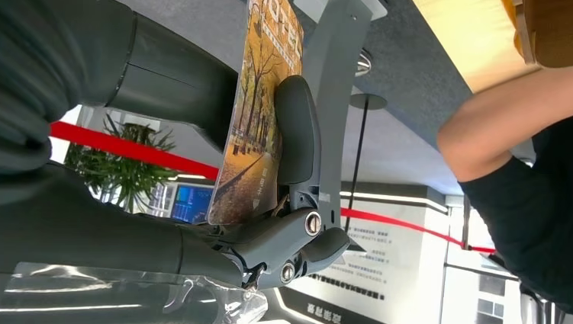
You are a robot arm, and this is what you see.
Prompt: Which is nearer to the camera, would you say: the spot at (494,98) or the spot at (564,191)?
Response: The spot at (494,98)

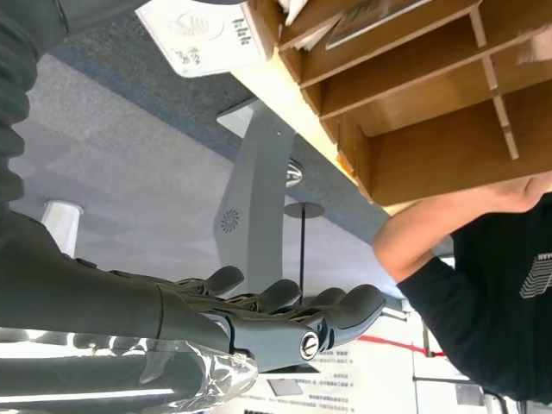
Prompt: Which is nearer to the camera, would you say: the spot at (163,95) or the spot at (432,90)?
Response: The spot at (432,90)

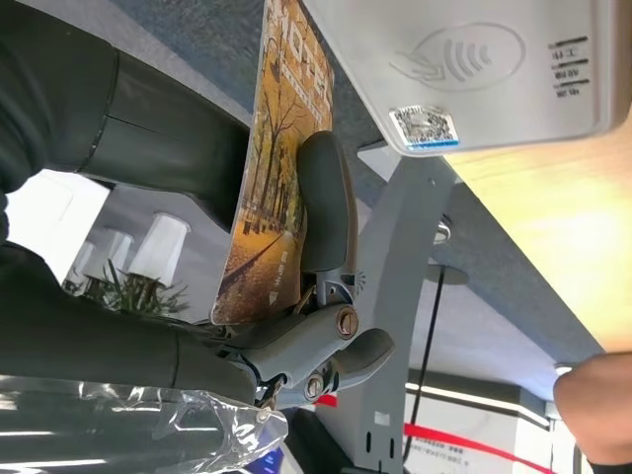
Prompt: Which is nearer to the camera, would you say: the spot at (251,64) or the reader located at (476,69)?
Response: The reader located at (476,69)

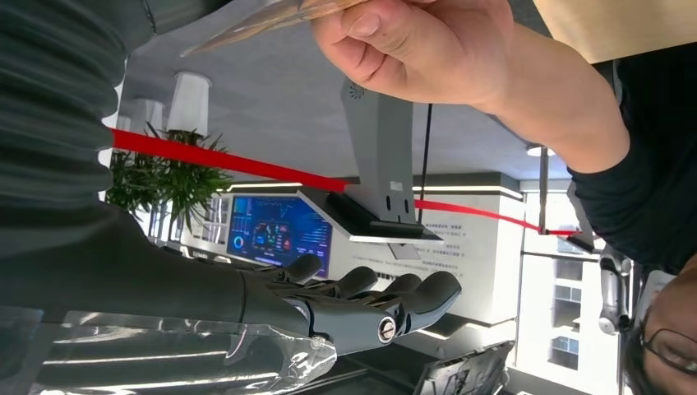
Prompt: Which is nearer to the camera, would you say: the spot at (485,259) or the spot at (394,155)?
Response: The spot at (394,155)

